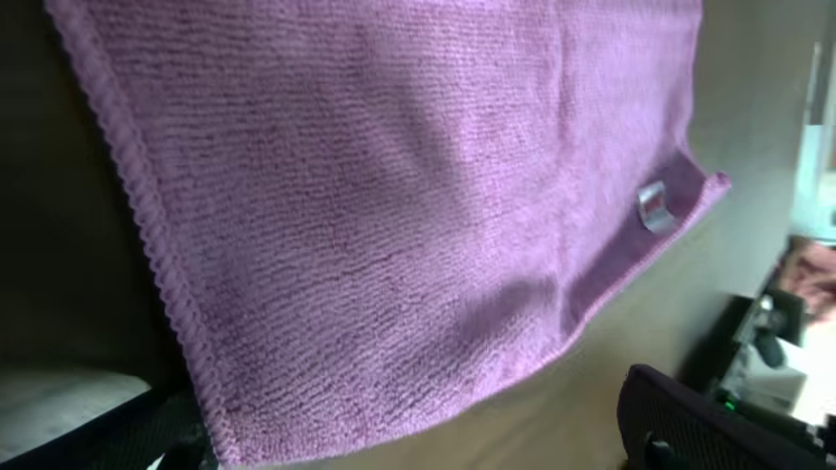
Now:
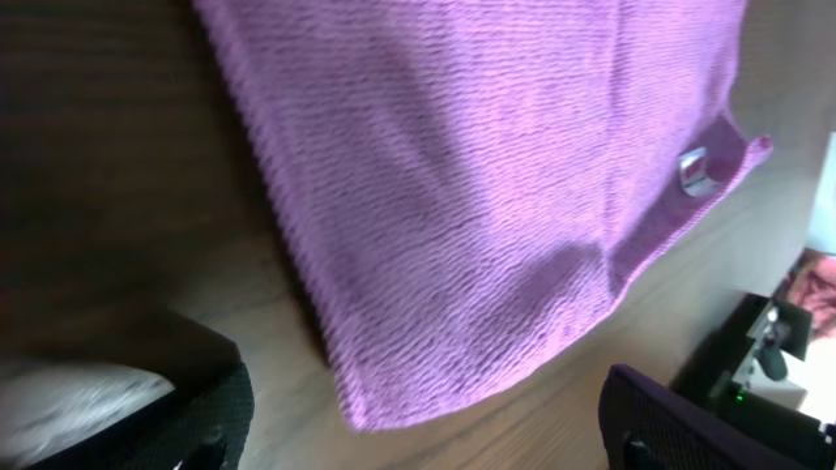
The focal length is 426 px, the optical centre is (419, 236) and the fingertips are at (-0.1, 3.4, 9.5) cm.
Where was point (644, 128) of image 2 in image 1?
[597, 161]
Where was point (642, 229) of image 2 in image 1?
[599, 264]
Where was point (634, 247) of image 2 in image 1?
[591, 282]
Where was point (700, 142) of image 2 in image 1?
[658, 177]
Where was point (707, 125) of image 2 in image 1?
[664, 161]
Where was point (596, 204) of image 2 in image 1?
[548, 237]
